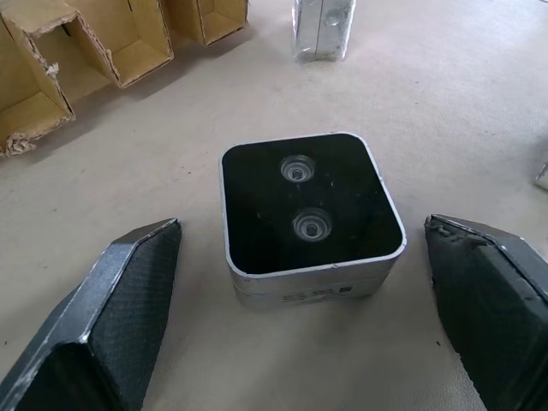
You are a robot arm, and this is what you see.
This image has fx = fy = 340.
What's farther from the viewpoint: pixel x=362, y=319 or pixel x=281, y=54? pixel x=281, y=54
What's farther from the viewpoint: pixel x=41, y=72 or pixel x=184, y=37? pixel x=184, y=37
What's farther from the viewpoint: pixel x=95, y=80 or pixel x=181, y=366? pixel x=95, y=80
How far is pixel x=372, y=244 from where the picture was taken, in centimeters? 7.7
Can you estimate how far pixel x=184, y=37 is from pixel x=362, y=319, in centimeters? 15.6
